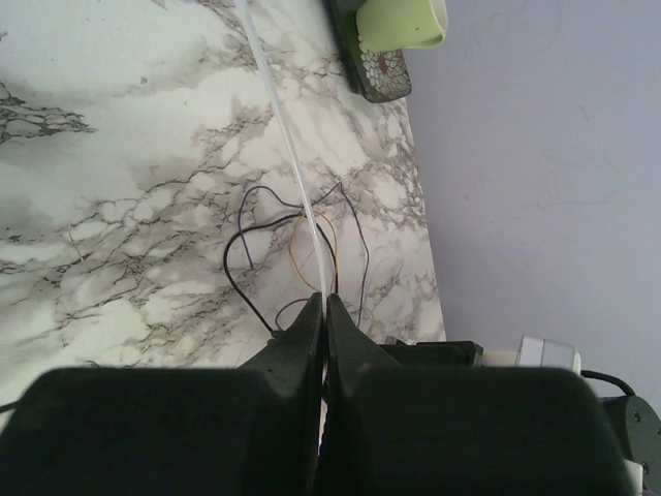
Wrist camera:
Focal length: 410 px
What is the distance between the camera and the spot at pixel (358, 76)? Roughly is fine.
Estimated at 51 cm.

the depth at the spot at pixel (88, 65)? Roughly is fine.
I'd say 24 cm.

How much more remote from the camera is the spot at pixel (362, 179) than the spot at pixel (556, 346)? Roughly is fine.
The spot at pixel (362, 179) is farther by 34 cm.

How far is the spot at pixel (634, 417) from where the picture was taken? Roughly is fine.
23 cm from the camera.

